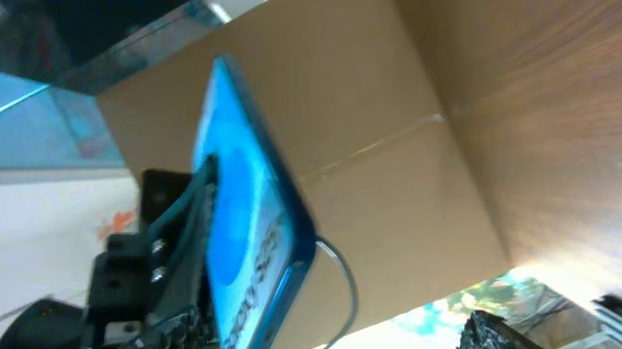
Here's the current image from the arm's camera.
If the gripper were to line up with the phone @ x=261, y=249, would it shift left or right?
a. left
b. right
a
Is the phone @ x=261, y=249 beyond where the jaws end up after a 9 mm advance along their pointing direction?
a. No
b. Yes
b
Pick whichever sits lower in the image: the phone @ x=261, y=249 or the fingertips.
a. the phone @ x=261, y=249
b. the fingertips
b
